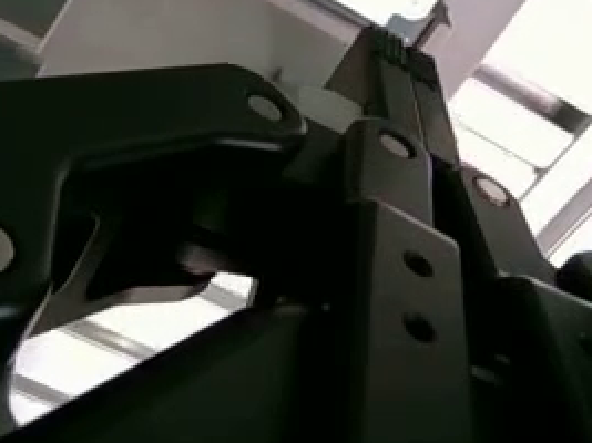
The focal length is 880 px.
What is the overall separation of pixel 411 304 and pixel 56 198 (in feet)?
0.12

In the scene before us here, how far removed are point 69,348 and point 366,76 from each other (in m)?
0.21

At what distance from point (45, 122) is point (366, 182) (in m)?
0.04

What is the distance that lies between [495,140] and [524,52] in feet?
0.10

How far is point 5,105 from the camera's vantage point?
0.310 feet

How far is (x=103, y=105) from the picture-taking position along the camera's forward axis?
10.2 cm

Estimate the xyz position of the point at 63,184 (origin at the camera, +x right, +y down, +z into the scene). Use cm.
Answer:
(-2.4, -0.4, 9.0)

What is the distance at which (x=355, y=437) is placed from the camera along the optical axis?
7.1 centimetres

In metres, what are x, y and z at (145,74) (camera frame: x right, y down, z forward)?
(-0.019, -0.019, 0.111)

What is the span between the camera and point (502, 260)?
0.11 meters

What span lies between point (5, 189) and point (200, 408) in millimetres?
28

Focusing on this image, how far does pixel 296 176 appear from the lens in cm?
11.6

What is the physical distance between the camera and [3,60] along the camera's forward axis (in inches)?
9.54

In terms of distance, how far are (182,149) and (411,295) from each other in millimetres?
32

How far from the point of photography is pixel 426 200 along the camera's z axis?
11.8 centimetres

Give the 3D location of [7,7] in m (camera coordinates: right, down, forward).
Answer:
(-0.068, -0.051, 0.204)

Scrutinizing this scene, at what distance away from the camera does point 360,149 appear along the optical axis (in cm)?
11.9

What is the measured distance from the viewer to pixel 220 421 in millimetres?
76
